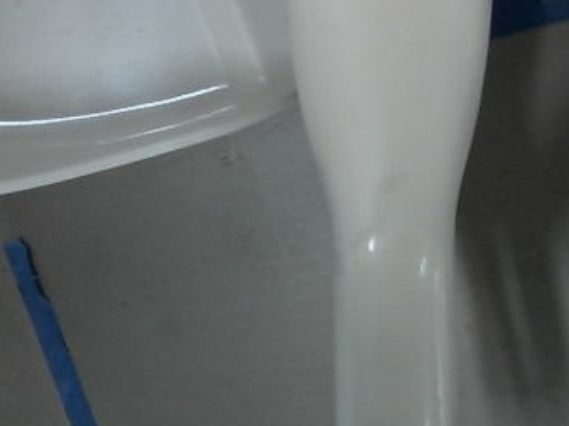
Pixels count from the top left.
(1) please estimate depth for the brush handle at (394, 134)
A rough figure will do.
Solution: Approximately 14 cm.
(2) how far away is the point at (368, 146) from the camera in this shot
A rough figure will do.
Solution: Looks like 14 cm.
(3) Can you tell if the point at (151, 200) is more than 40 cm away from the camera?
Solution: No.
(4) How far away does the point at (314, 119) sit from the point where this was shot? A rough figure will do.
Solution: Roughly 15 cm from the viewpoint.
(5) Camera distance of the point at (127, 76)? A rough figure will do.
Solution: Depth: 23 cm.
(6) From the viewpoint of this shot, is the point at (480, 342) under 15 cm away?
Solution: No.
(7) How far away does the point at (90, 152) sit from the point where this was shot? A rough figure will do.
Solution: Around 24 cm.
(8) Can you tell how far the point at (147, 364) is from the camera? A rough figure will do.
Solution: Its depth is about 26 cm.
